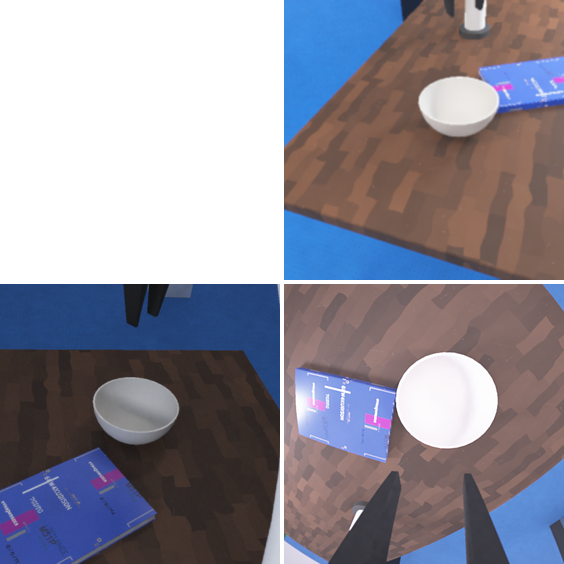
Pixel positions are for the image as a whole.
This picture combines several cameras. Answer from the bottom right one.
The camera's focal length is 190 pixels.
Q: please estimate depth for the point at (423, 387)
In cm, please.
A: 31.7 centimeters.
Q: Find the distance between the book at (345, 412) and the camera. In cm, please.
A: 34.8 centimeters.
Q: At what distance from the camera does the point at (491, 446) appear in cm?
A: 35.9 centimeters.
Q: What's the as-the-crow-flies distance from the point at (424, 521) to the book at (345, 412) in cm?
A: 36.3 centimeters.
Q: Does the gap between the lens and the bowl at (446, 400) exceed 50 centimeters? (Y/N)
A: N.
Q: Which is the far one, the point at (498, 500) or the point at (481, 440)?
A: The point at (498, 500).
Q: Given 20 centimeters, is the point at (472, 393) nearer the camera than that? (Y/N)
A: N.
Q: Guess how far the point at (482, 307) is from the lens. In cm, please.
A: 25.1 centimeters.
